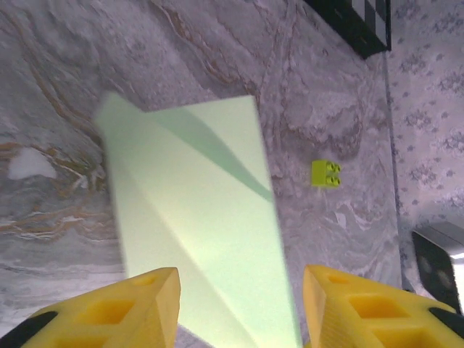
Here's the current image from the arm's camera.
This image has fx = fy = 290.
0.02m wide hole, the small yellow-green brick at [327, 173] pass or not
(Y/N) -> N.
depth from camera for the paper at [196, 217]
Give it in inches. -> 6.0in.
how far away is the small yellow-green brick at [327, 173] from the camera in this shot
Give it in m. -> 0.340m.
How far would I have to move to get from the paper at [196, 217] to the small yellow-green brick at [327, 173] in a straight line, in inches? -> 9.0in.
